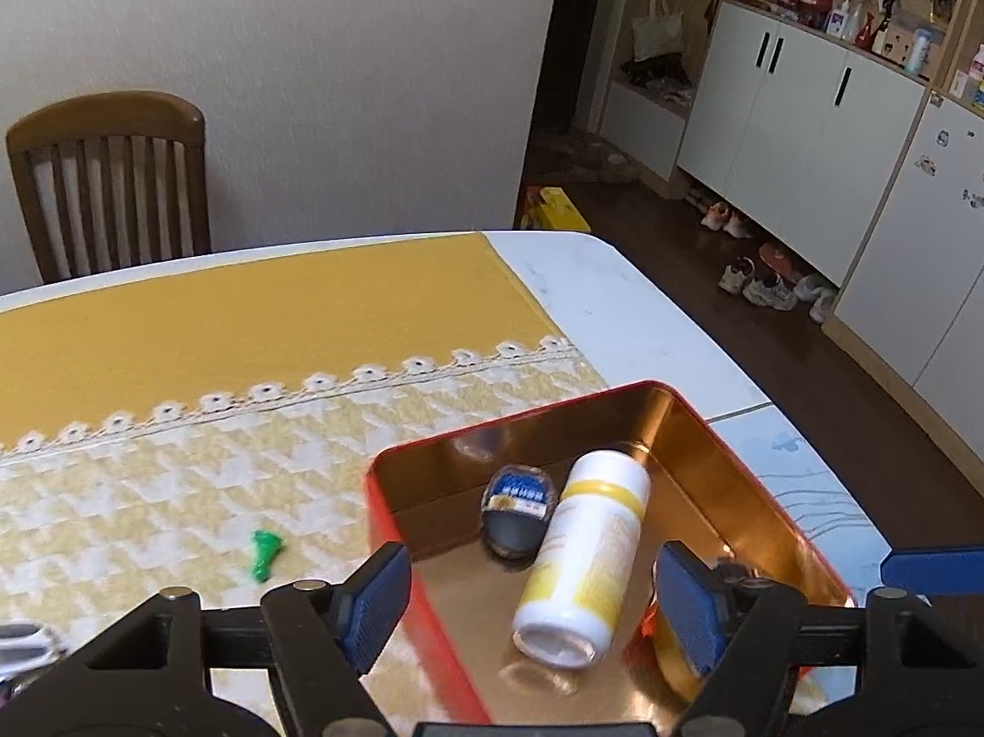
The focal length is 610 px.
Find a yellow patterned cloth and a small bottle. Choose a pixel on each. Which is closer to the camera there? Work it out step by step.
Yellow patterned cloth: at (67, 528), depth ≈ 27.1 cm
Small bottle: at (565, 620), depth ≈ 24.5 cm
Compare the depths: 24.5 < 27.1
Closer: small bottle
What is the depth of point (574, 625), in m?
0.24
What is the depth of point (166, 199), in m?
0.86
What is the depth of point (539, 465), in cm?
35.9
